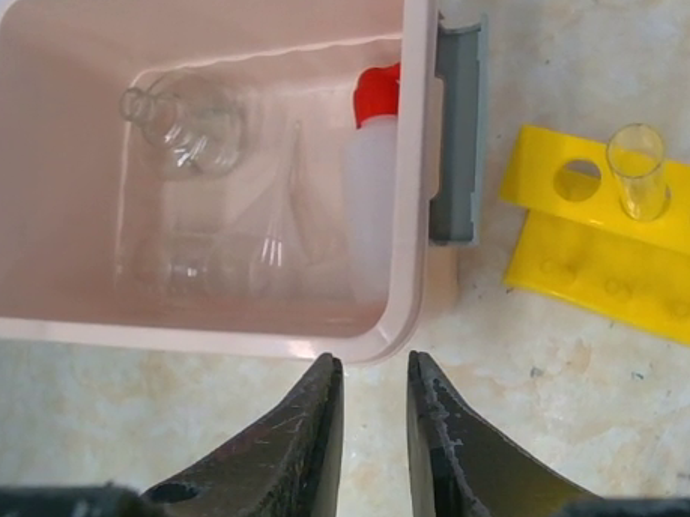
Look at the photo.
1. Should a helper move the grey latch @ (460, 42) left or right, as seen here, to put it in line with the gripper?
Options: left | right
left
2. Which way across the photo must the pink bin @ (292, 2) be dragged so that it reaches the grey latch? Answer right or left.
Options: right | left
right
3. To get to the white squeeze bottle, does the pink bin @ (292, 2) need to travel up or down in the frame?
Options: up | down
down
